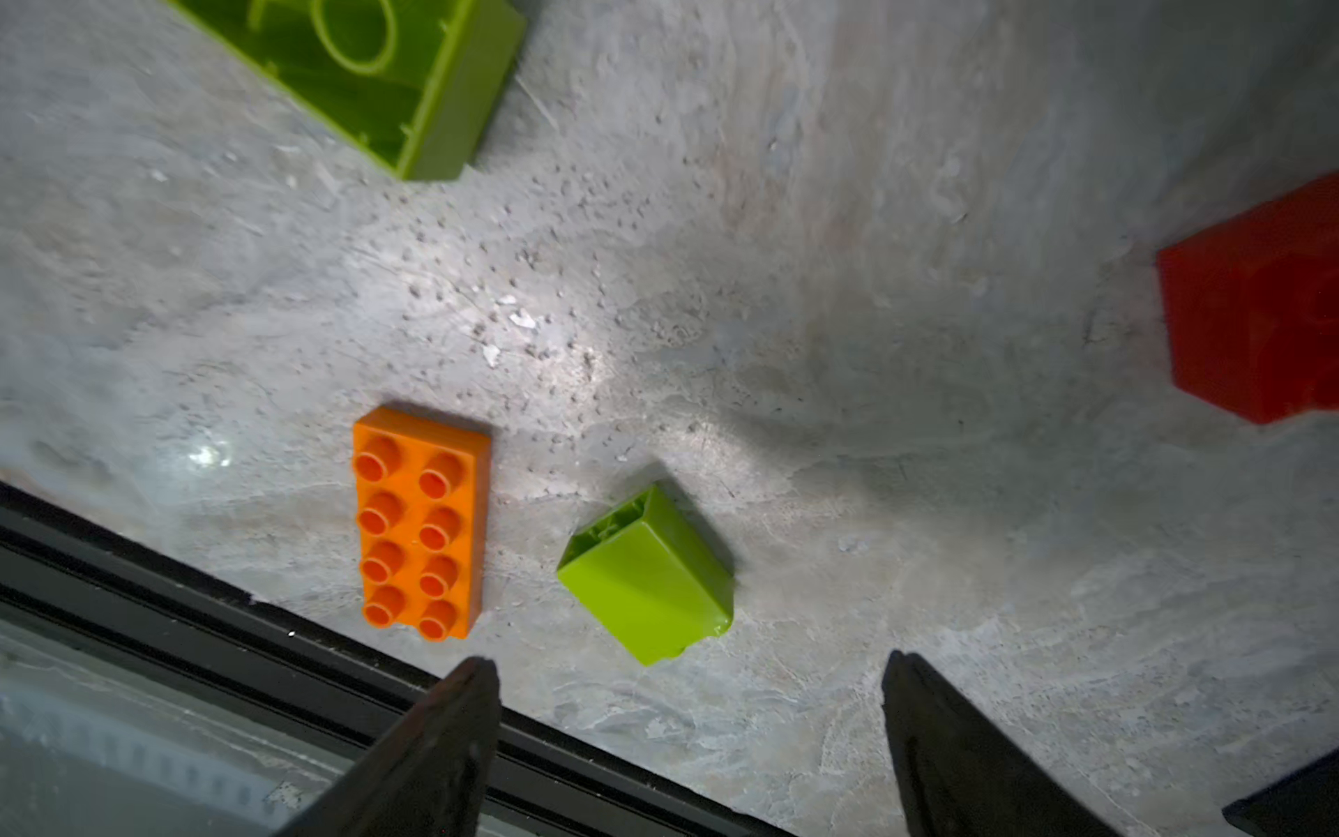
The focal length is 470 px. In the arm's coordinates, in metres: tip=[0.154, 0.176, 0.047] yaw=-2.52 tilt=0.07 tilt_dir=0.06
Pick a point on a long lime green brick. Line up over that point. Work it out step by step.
Long lime green brick: at (639, 568)
Where the gripper would land: (691, 580)
Offset right in the image ~ -0.013 m
Offset up in the image ~ 0.003 m
Image right, in the arm's axes = (cos(yaw), sin(yaw)) = (cos(-2.52), sin(-2.52)) = (-0.813, -0.582)
Image up, in the arm's axes = (-sin(yaw), cos(yaw)) = (0.582, -0.813)
Move = offset right * image right + offset up * image up = -0.013 * (-0.813, -0.582) + 0.003 * (0.582, -0.813) = (0.012, 0.005) m
New position = tip + move = (0.154, 0.176) + (0.012, 0.005) = (0.166, 0.181) m
Distance to move = sqrt(0.012**2 + 0.005**2) = 0.013 m
Lined up already (within 0.02 m)? 0.013 < 0.02, so yes
